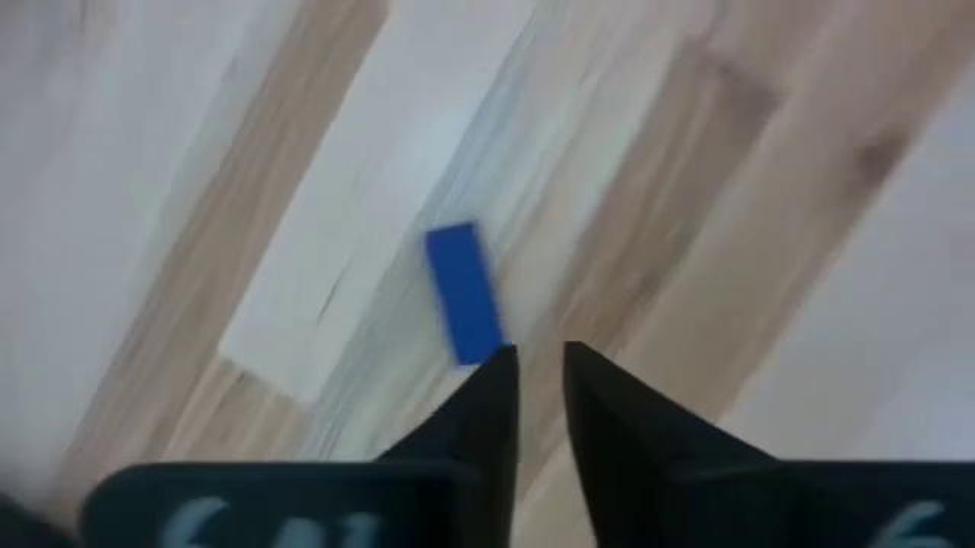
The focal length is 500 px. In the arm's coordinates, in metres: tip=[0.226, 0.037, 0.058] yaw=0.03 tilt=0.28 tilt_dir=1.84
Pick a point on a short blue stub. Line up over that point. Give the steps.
Short blue stub: at (463, 293)
Spot straight below the gripper: (534, 317)
Offset right in the image ≈ -0.026 m
Offset up in the image ≈ 0.009 m
Image right, in the arm's axes = (cos(yaw), sin(yaw)) = (cos(0.03), sin(0.03)) = (1.000, 0.030)
Image up, in the arm's axes = (-sin(yaw), cos(yaw)) = (-0.030, 1.000)
Move = offset right × image right + offset up × image up = -0.026 × (1.000, 0.030) + 0.009 × (-0.030, 1.000) = (-0.026, 0.008) m
New position = tip + move = (0.226, 0.037) + (-0.026, 0.008) = (0.200, 0.045) m
Length of the move = √((-0.026)² + 0.008²) = 0.027 m
Lined up already (within 0.02 m)? 0.027 ≥ 0.02, so no
